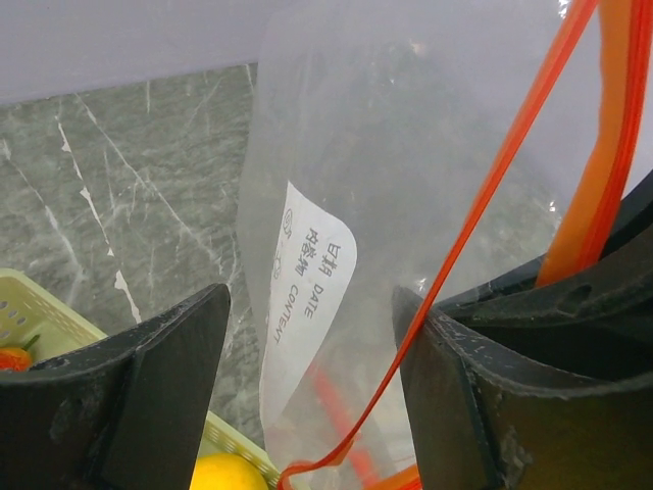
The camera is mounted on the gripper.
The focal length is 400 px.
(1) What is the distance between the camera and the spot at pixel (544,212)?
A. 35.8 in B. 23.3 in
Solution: B
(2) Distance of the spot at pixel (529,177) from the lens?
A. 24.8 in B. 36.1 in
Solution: A
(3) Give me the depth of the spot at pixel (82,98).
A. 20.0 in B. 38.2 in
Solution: A
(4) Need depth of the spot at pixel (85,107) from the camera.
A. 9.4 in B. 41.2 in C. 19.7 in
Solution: C
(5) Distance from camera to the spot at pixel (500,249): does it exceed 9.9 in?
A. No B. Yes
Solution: B
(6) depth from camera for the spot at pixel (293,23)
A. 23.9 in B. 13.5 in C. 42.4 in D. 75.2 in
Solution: A
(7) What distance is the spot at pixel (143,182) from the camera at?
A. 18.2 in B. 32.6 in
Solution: A
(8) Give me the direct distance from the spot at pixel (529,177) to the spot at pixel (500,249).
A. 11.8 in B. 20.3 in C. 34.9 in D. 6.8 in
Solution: D
